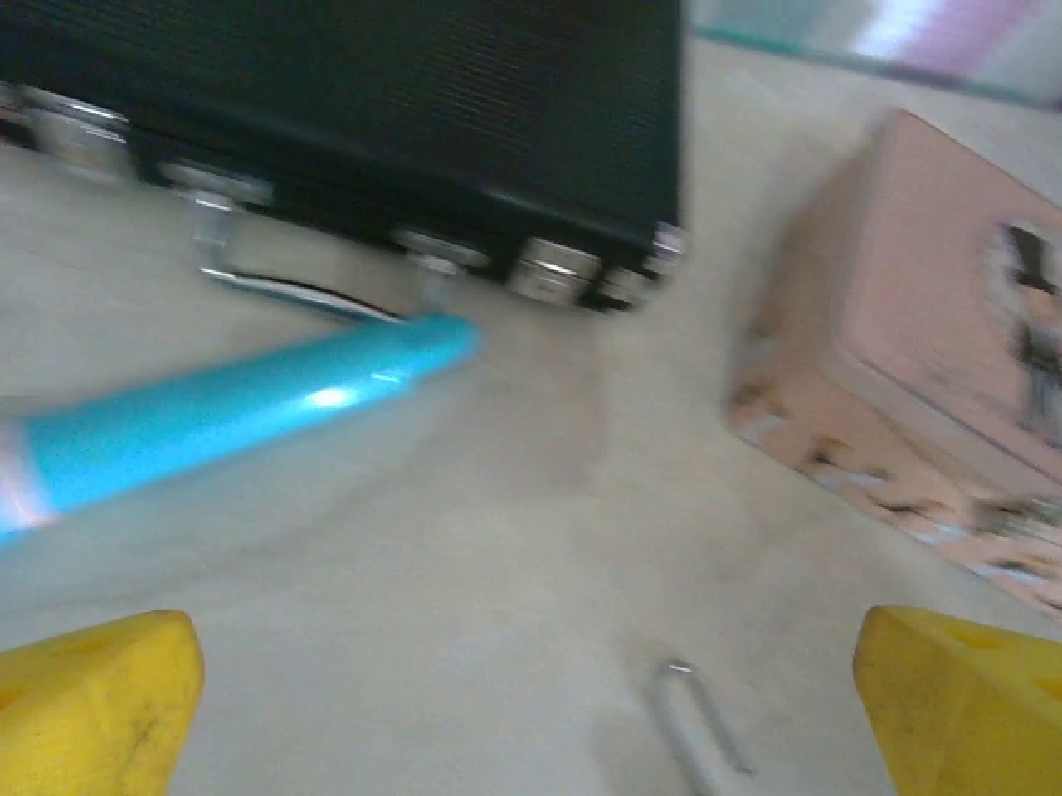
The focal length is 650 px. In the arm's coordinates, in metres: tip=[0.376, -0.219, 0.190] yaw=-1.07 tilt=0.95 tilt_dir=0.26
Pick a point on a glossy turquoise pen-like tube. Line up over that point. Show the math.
Glossy turquoise pen-like tube: pixel (233, 415)
Going straight down, the gripper lands at: (376, 692)
Error right in the image ≈ -0.063 m
Error up in the image ≈ 0.088 m
Image right, in the arm's axes = (cos(yaw), sin(yaw)) = (cos(-1.07), sin(-1.07)) = (0.480, -0.877)
Image up, in the arm's axes = (-sin(yaw), cos(yaw)) = (0.877, 0.480)
Move = error right * image right + error up * image up = -0.063 * (0.480, -0.877) + 0.088 * (0.877, 0.480) = (0.047, 0.097) m
Target = tip + move = (0.376, -0.219) + (0.047, 0.097) = (0.423, -0.122) m
Distance to move = sqrt(0.047^2 + 0.097^2) = 0.108 m
Already lined up (within 0.02 m)? 0.108 >= 0.02, so no
